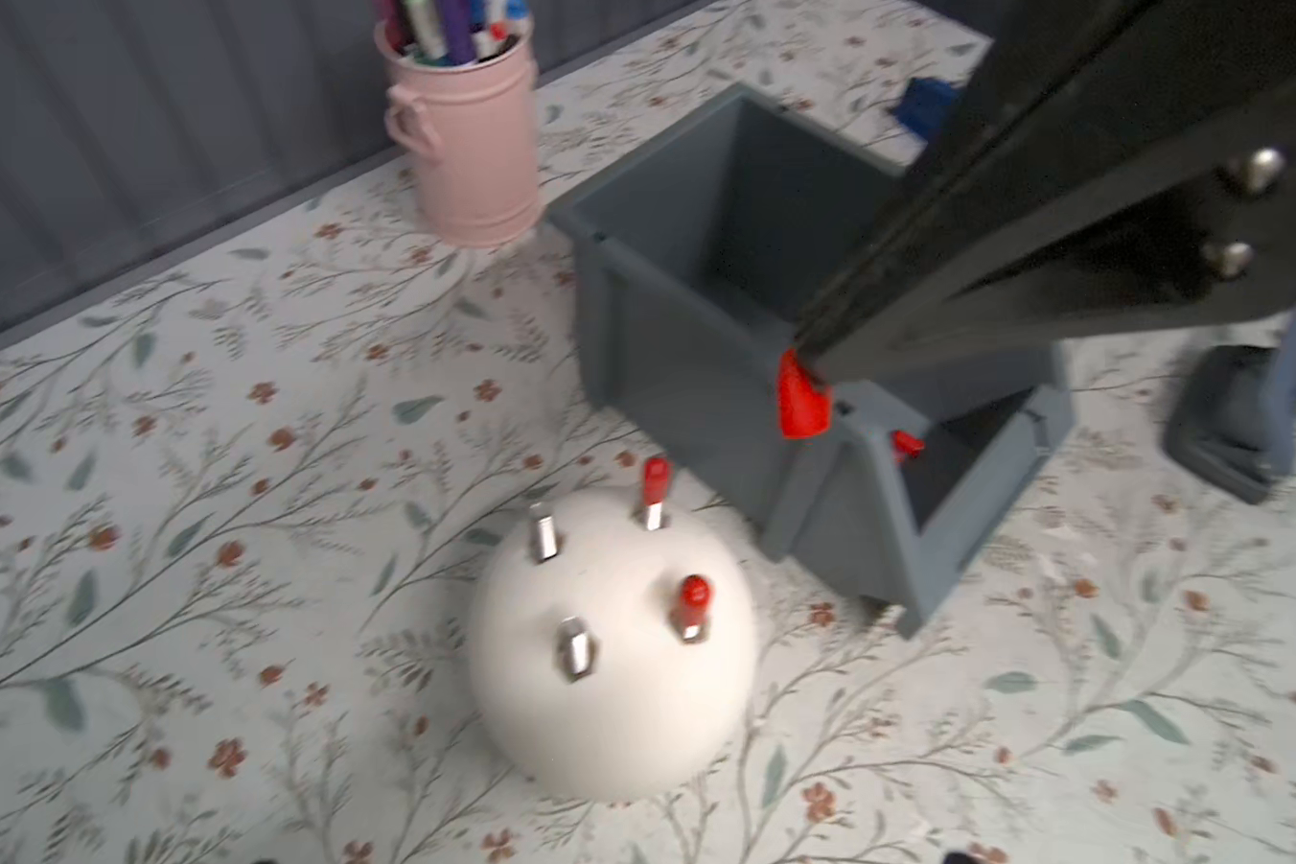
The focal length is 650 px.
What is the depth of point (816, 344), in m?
0.112
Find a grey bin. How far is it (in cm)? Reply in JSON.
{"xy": [709, 229], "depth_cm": 42.3}
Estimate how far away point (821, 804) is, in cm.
30.0
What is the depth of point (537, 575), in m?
0.230
